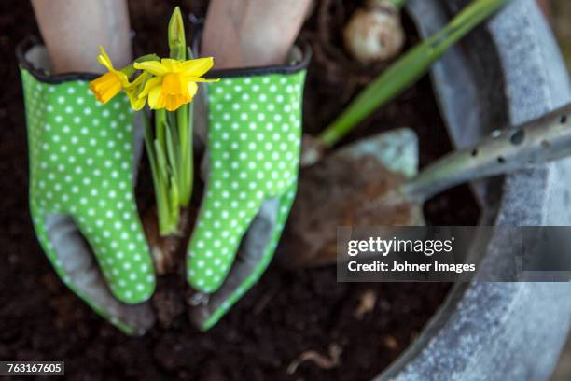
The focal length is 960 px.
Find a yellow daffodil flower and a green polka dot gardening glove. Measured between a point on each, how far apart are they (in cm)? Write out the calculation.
Yellow daffodil flower: pixel (173, 81), depth ≈ 54.9 cm
Green polka dot gardening glove: pixel (88, 192), depth ≈ 73.9 cm
Gap in the image plane ≈ 10.8 cm
Depth gap = 73.9 − 54.9 = 19.0 cm
Total distance = √(gap in the image plane² + depth gap²) = √(10.8² + 19.0²) = 21.9 cm
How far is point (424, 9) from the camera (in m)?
0.92
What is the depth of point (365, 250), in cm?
83.0
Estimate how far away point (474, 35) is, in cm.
85.9
